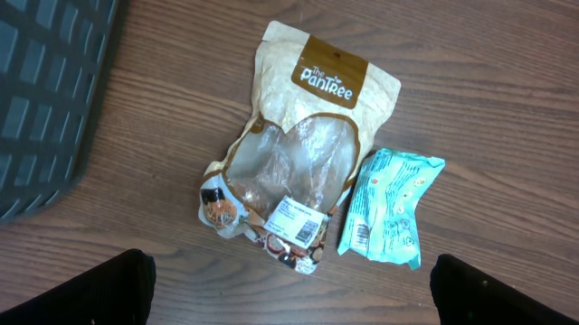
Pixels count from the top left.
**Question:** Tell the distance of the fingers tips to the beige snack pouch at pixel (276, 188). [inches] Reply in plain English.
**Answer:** The distance from the fingertips to the beige snack pouch at pixel (276, 188) is 7.1 inches.

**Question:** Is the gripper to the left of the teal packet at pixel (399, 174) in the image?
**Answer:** Yes.

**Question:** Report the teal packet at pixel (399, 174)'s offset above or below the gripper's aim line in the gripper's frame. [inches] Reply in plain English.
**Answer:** The gripper's vertical error to the teal packet at pixel (399, 174), expressed in its own frame, is 2.5 inches down.

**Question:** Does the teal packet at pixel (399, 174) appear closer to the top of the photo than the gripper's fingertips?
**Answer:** Yes.

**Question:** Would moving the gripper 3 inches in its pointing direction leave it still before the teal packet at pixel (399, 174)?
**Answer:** Yes.

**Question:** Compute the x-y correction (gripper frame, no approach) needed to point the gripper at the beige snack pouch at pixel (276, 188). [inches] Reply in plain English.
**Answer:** The alignment correction needed for the beige snack pouch at pixel (276, 188) in the gripper frame is 0.5 inches to the left and 2.7 inches down.

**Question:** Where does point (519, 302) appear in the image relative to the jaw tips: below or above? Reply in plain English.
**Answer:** Point (519, 302) appears below the jaw tips in the image.

